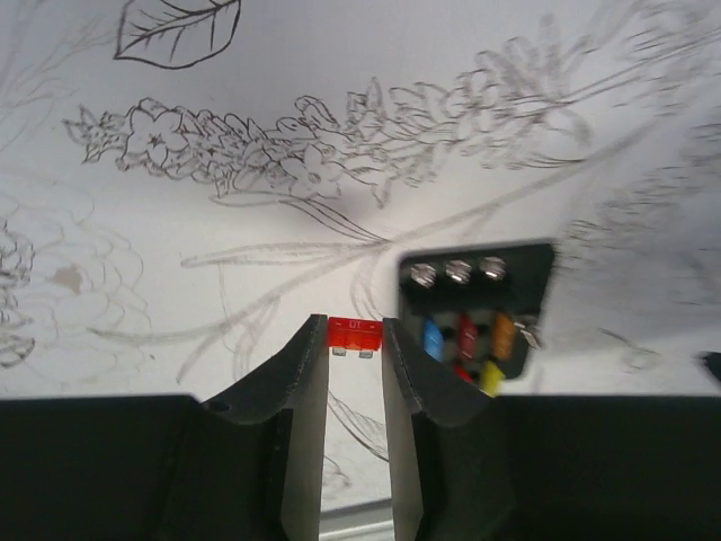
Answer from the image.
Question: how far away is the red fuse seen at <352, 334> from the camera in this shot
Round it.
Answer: I'd say 0.15 meters.

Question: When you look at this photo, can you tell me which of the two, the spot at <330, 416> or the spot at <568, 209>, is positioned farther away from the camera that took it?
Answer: My answer is the spot at <330, 416>.

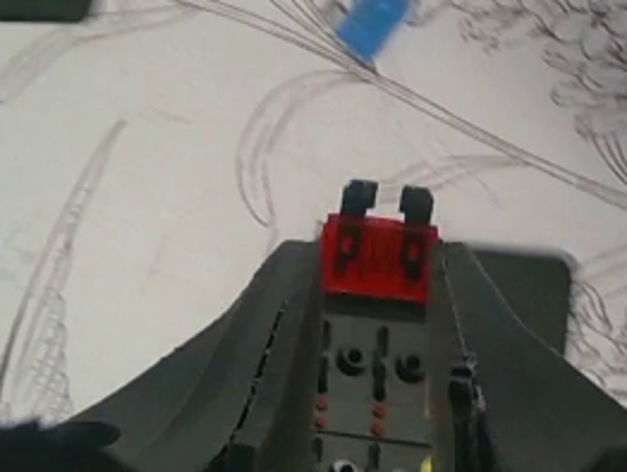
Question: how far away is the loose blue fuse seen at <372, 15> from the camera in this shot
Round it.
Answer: I'd say 0.25 meters.

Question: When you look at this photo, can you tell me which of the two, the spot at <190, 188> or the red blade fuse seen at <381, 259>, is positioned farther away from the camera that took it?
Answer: My answer is the spot at <190, 188>.

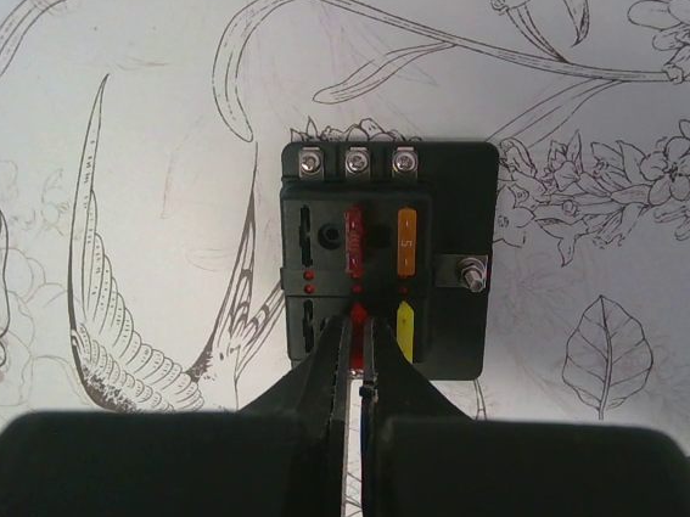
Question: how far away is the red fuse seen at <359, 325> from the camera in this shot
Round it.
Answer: I'd say 0.13 meters.

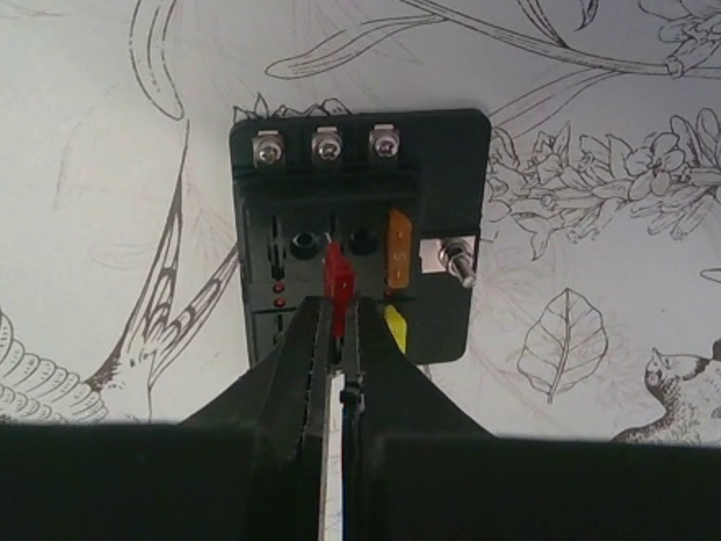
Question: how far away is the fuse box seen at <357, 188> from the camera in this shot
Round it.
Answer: I'd say 0.16 meters.

